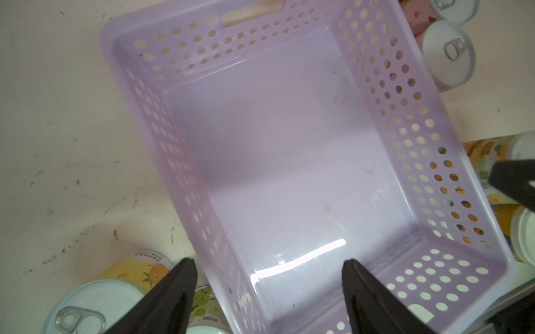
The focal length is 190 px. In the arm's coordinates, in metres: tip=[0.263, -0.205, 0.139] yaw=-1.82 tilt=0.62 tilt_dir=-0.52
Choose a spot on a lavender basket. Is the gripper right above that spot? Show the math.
Lavender basket: at (188, 46)
Going straight down, the gripper lands at: (248, 224)
Gap right in the image ≈ -0.061 m
Gap up in the image ≈ 0.162 m
Image right, in the arm's axes = (cos(yaw), sin(yaw)) = (cos(-1.82), sin(-1.82)) = (-0.247, -0.969)
Image up, in the arm's axes = (-sin(yaw), cos(yaw)) = (0.969, -0.247)
Move = gap right × image right + gap up × image up = -0.061 × (-0.247, -0.969) + 0.162 × (0.969, -0.247) = (0.172, 0.019) m
New position = tip + move = (0.263, -0.205) + (0.172, 0.019) = (0.435, -0.186) m
Length of the move = √(0.172² + 0.019²) = 0.173 m
Lined up (within 0.02 m)? 0.173 ≥ 0.02, so no
